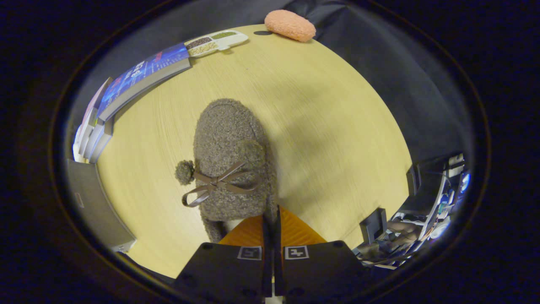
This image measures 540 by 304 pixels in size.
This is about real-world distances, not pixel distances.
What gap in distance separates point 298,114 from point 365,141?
12.9 cm

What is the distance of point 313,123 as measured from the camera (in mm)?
197

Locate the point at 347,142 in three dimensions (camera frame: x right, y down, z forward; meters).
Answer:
(0.118, -0.027, 0.197)

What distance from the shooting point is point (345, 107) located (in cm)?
21.1

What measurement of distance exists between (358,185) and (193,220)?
25.2 cm

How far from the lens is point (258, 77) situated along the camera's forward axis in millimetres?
203

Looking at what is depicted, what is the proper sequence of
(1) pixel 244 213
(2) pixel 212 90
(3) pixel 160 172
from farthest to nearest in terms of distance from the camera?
(2) pixel 212 90 > (3) pixel 160 172 > (1) pixel 244 213

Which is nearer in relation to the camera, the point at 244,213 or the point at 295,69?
the point at 244,213

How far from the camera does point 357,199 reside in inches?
6.99

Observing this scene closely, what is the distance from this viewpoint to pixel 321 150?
0.189 metres

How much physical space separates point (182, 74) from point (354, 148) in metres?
0.368

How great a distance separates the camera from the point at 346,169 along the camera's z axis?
186 mm

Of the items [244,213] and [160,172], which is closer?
[244,213]

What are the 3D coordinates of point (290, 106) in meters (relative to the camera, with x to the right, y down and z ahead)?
(0.027, -0.089, 0.198)

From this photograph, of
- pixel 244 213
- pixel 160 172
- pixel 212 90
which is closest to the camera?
pixel 244 213

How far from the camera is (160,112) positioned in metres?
0.174

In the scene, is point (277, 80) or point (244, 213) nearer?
point (244, 213)

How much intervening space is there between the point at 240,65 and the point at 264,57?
59mm

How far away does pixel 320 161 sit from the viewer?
0.186 meters

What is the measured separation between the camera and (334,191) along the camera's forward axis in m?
0.178

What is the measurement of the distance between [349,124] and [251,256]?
9.43 inches

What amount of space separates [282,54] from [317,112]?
18.5 centimetres

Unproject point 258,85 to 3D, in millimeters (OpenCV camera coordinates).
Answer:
(-25, -137, 200)
